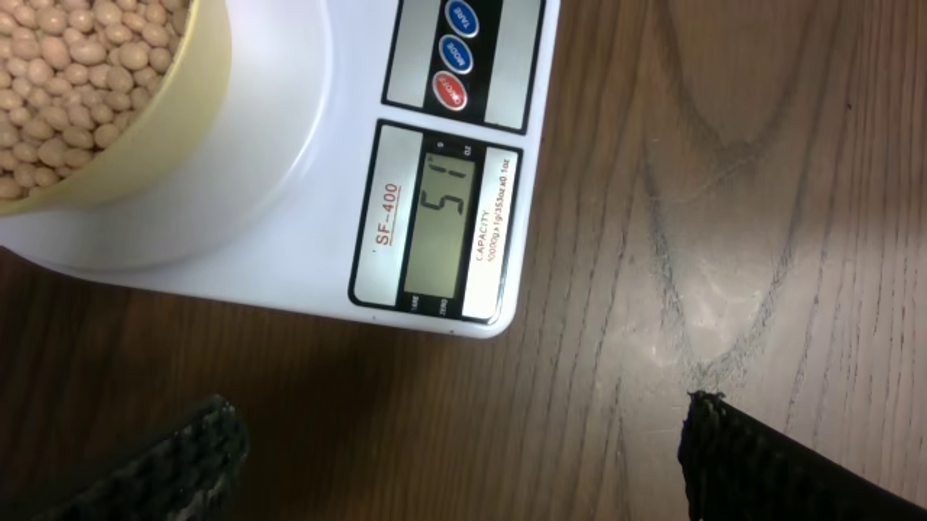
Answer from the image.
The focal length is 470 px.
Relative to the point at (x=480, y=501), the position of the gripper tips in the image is higher.
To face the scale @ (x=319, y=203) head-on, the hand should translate 5.1 centimetres left and 1.8 centimetres up.
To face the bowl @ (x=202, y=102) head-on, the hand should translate 6.9 centimetres left and 5.6 centimetres up.
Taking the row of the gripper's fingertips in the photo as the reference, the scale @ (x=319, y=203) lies above it.
